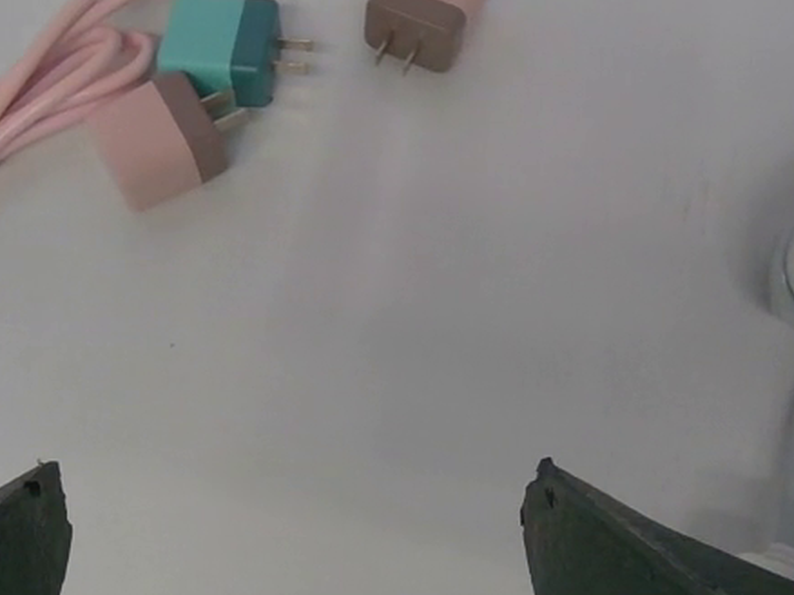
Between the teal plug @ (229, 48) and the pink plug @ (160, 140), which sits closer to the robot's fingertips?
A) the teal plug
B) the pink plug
B
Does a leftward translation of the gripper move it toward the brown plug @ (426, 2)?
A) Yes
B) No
B
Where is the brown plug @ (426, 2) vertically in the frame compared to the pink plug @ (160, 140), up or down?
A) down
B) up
B
